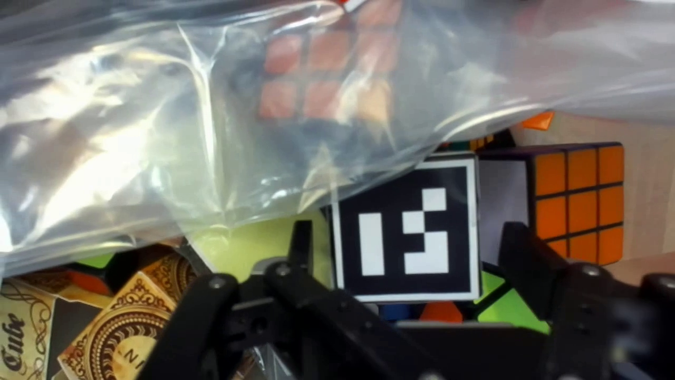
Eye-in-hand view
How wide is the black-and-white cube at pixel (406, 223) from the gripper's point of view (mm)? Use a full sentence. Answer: Edge to edge, the black-and-white cube at pixel (406, 223) spans 55 millimetres.
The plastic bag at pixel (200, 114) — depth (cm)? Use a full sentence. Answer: The plastic bag at pixel (200, 114) has a depth from the camera of 14.6 centimetres.
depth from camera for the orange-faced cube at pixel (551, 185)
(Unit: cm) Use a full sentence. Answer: Seen from the camera, the orange-faced cube at pixel (551, 185) lies at a depth of 16.6 centimetres.
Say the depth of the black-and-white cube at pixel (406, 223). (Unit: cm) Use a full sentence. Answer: In camera coordinates, the black-and-white cube at pixel (406, 223) has a depth of 14.7 centimetres.
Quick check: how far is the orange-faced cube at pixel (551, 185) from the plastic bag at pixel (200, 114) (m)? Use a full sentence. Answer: distance from the orange-faced cube at pixel (551, 185) to the plastic bag at pixel (200, 114) is roughly 0.147 metres
